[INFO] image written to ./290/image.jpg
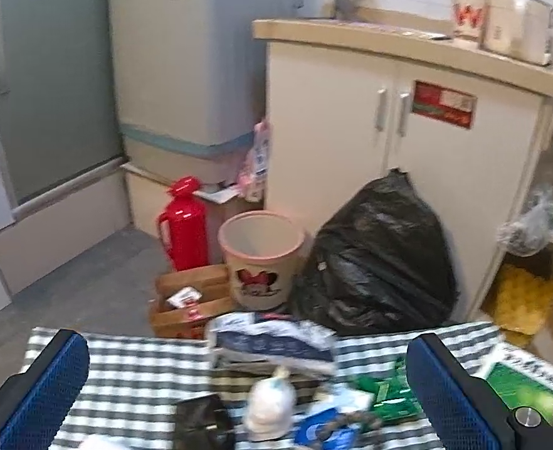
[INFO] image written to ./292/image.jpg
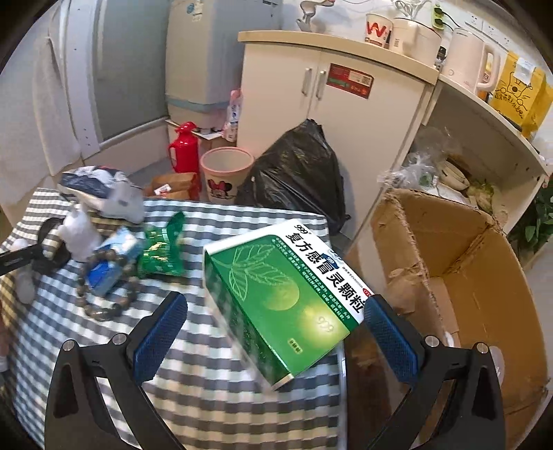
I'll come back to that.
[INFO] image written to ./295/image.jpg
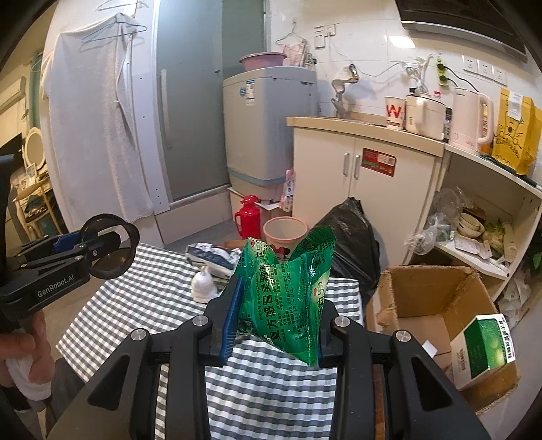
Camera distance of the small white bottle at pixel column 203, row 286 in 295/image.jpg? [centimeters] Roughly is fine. 36
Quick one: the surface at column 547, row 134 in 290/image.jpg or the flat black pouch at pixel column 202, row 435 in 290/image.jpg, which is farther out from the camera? surface at column 547, row 134 in 290/image.jpg
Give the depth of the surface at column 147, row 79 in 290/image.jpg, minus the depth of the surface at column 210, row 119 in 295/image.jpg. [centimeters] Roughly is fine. -17
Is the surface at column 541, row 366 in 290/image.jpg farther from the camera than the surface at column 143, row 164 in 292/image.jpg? Nope
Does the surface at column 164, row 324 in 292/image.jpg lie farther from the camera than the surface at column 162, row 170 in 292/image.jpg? Nope
